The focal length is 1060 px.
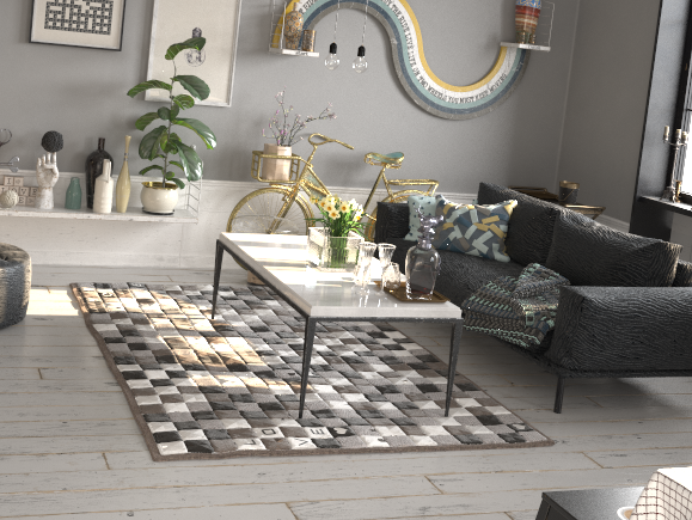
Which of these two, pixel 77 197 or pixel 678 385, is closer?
pixel 678 385

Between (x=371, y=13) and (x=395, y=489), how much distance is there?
155 inches

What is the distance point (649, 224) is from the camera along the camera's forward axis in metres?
7.20

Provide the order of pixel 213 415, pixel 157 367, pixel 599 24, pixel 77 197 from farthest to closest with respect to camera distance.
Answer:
1. pixel 599 24
2. pixel 77 197
3. pixel 157 367
4. pixel 213 415

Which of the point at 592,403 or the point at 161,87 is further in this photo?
the point at 161,87

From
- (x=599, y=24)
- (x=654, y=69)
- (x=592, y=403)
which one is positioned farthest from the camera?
(x=599, y=24)

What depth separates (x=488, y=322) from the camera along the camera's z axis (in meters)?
5.50

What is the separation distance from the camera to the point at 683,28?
695 cm

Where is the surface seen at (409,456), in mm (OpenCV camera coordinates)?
(250, 777, 4409)

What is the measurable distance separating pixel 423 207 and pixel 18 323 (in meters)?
2.64

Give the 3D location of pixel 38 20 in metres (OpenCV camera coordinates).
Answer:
(-1.89, -1.46, 6.30)

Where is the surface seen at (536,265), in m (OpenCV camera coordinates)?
(1.01, 0.02, 5.76)

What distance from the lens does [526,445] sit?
4.66m

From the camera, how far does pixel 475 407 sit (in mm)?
5028

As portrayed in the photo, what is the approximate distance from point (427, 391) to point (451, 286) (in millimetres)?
959

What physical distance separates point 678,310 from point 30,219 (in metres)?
3.86

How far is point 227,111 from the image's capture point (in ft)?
22.7

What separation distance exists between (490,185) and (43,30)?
118 inches

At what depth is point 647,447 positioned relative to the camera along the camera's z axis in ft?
15.9

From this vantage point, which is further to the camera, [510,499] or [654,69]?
[654,69]

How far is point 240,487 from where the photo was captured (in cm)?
392

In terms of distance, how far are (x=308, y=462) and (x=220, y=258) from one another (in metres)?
1.83

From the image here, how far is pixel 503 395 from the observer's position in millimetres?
5310
